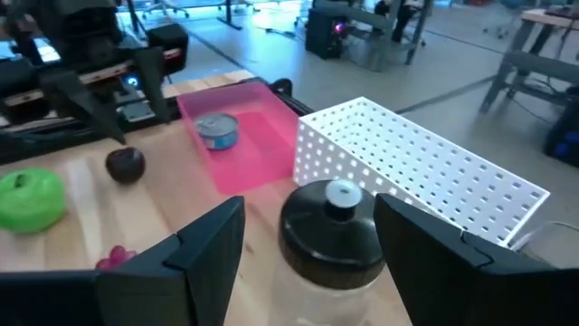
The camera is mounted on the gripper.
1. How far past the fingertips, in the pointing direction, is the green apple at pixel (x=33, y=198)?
8.8 in or so.
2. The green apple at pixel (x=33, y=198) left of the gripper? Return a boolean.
true
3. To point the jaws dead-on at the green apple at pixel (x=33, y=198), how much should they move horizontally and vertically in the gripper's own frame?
You'd move 12.8 in left and 4.5 in down.
